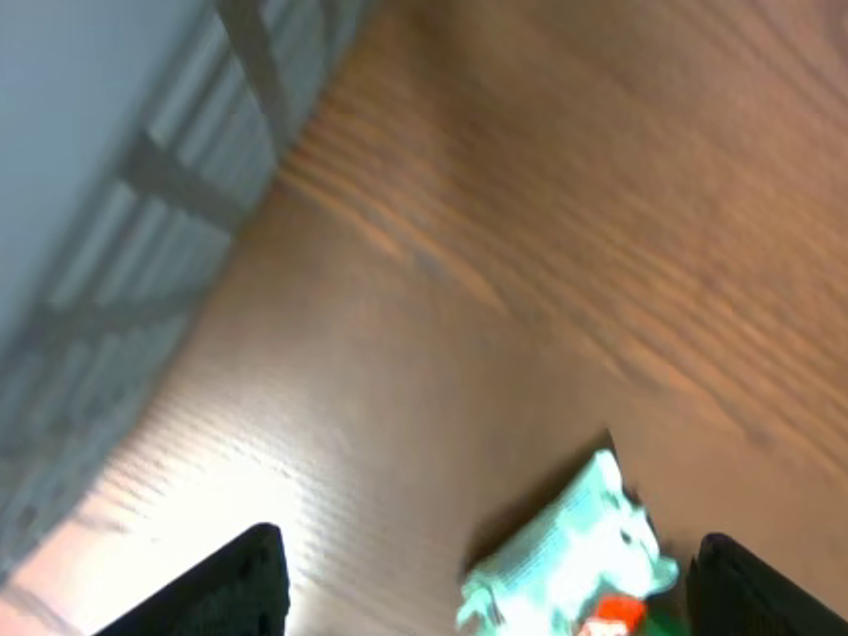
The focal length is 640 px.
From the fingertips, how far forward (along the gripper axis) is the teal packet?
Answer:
Estimated 18.0 centimeters.
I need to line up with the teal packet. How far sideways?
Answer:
Just about 5.0 centimeters right.
